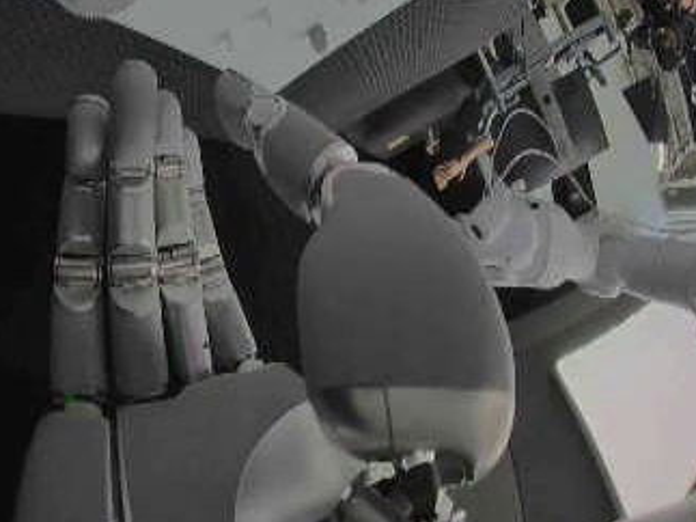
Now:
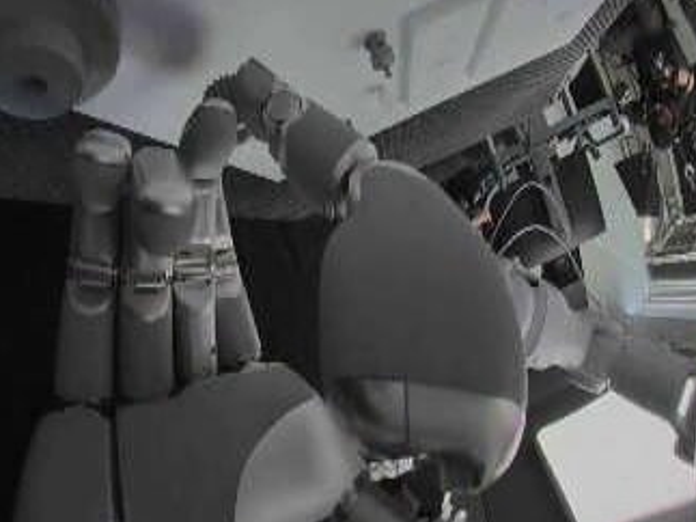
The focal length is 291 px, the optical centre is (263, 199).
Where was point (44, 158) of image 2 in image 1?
[87, 74]
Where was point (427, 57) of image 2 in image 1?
out of view
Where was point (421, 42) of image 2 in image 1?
out of view
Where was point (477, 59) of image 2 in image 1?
out of view
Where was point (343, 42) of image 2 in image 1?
out of view
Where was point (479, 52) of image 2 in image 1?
out of view
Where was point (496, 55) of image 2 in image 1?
out of view
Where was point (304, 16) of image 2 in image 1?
out of view
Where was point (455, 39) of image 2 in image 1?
out of view
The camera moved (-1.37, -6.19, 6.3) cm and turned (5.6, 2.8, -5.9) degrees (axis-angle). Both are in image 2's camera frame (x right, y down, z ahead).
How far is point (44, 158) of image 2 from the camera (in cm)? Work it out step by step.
Match in image 1: (87, 74)
Lens distortion: too large to triangulate
Depth by eye ≈ 15.9 cm
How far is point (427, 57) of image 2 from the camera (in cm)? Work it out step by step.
Match in image 1: out of view, so can't triangulate
Depth by eye ≈ 16.8 cm
